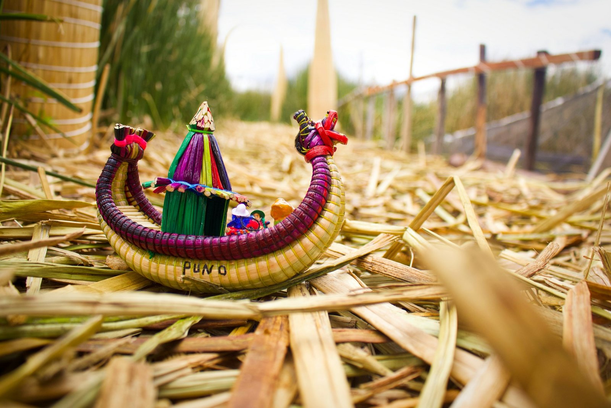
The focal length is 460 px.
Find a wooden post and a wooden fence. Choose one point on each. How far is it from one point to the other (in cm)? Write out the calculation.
Wooden post: at (408, 99), depth ≈ 454.2 cm
Wooden fence: at (481, 111), depth ≈ 403.9 cm
Difference across the image ≈ 56.6 cm
Depth difference = 454.2 - 403.9 = 50.3 cm
Total distance = √(difference across the image² + depth difference²) = √(56.6² + 50.3²) = 75.7 cm
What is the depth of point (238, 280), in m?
0.92
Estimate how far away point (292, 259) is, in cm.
92.3
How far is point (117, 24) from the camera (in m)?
2.28
